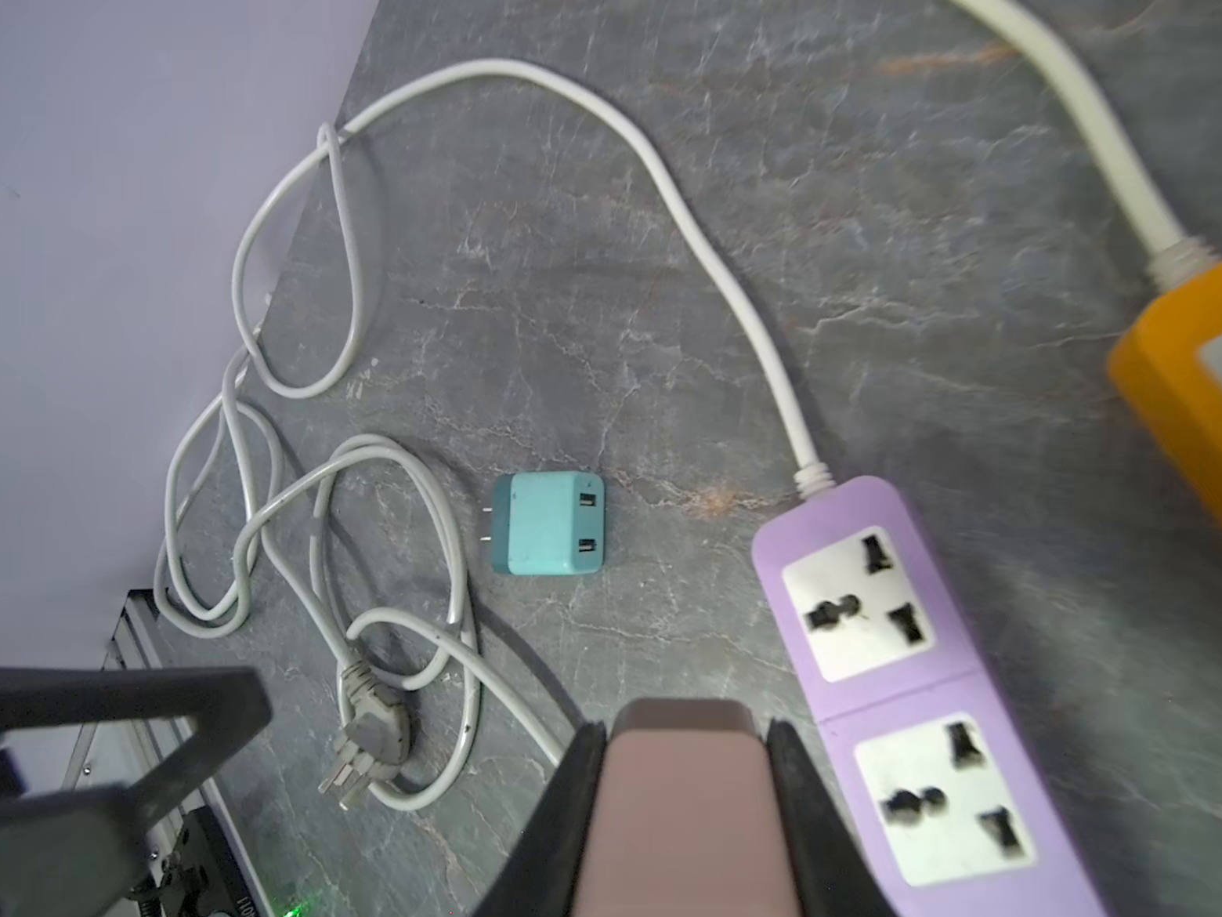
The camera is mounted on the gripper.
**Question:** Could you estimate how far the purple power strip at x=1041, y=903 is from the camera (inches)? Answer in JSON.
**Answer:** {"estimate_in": 5.0}

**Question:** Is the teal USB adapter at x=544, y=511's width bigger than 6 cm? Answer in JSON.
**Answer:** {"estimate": false}

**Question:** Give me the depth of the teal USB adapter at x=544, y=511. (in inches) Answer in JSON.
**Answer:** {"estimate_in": 8.8}

